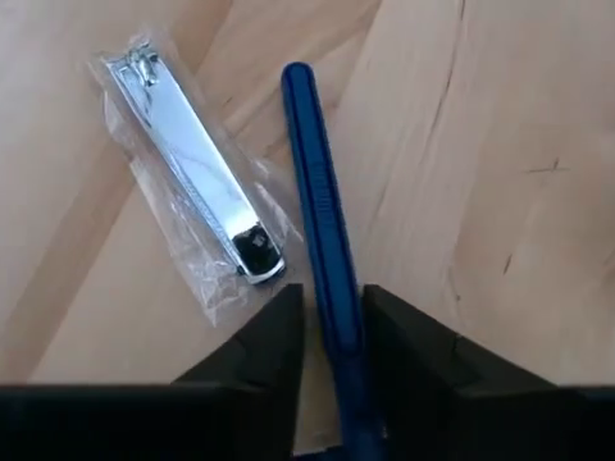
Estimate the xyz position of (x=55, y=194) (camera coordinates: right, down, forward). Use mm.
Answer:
(-72, -11, 117)

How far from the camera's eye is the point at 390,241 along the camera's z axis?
116 mm

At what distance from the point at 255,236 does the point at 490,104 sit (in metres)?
0.08

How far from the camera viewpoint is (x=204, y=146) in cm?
11.4

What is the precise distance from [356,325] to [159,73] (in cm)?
8.8

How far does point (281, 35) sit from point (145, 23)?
44 millimetres

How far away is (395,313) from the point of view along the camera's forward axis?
3.40 inches

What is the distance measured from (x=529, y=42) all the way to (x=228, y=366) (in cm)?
13.6

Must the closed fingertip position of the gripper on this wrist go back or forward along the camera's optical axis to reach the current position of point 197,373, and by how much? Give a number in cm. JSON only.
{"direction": "back", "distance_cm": 4.7}

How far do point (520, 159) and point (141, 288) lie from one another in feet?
0.38

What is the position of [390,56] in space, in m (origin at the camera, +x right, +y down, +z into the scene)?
(0.026, -0.055, 0.131)

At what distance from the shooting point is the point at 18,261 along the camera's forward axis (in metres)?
0.11

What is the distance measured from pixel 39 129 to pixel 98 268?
48 millimetres

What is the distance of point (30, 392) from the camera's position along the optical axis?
3.5 centimetres

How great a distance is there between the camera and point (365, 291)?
0.10m

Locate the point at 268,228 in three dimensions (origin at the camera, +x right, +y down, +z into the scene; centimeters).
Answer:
(-1.1, -0.1, 11.5)

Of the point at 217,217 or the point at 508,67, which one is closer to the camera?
the point at 217,217

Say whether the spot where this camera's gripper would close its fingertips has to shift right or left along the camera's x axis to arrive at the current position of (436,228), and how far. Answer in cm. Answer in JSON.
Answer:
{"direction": "right", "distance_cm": 2.9}

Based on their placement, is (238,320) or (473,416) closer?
(473,416)

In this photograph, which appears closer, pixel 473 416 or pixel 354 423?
pixel 473 416

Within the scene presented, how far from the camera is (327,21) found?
0.13m

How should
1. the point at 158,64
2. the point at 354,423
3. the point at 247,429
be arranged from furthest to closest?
the point at 158,64, the point at 354,423, the point at 247,429

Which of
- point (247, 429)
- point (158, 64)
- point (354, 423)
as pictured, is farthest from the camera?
point (158, 64)

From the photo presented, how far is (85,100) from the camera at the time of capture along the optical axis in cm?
12.5

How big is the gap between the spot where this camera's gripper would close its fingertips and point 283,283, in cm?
1.5

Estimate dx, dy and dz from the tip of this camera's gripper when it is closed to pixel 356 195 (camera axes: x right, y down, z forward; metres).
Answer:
(0.007, -0.030, 0.010)

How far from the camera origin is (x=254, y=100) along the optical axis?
4.97 inches
